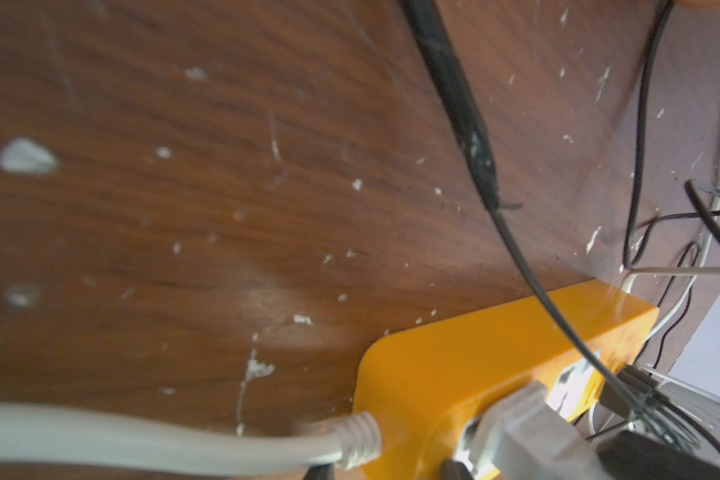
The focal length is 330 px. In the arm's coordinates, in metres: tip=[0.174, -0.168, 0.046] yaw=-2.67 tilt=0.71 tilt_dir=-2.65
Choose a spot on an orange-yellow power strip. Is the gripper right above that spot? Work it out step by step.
Orange-yellow power strip: at (449, 368)
Spot straight below the gripper: (383, 455)
Error right in the image ≈ 0.022 m
Error up in the image ≈ 0.019 m
Image right, in the arm's axes = (cos(yaw), sin(yaw)) = (cos(-2.67), sin(-2.67)) = (-0.891, -0.454)
Image up, in the arm's axes = (-sin(yaw), cos(yaw)) = (0.454, -0.891)
Move = error right · image right + error up · image up = 0.022 · (-0.891, -0.454) + 0.019 · (0.454, -0.891) = (-0.011, -0.027) m
Goal = tip + move = (0.174, -0.168) + (-0.011, -0.027) = (0.163, -0.195) m
Distance to move = √((-0.011)² + (-0.027)²) = 0.029 m
Lined up (within 0.02 m)? 0.029 ≥ 0.02, so no
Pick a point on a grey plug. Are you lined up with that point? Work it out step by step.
Grey plug: at (526, 430)
Spot straight below the gripper: (383, 455)
Error right in the image ≈ 0.030 m
Error up in the image ≈ 0.008 m
Image right, in the arm's axes = (cos(yaw), sin(yaw)) = (cos(-2.67), sin(-2.67)) = (-0.891, -0.454)
Image up, in the arm's axes = (-sin(yaw), cos(yaw)) = (0.454, -0.891)
Move = error right · image right + error up · image up = 0.030 · (-0.891, -0.454) + 0.008 · (0.454, -0.891) = (-0.023, -0.021) m
Goal = tip + move = (0.174, -0.168) + (-0.023, -0.021) = (0.151, -0.189) m
Distance to move = √((-0.023)² + (-0.021)²) = 0.031 m
Lined up (within 0.02 m)? 0.031 ≥ 0.02, so no
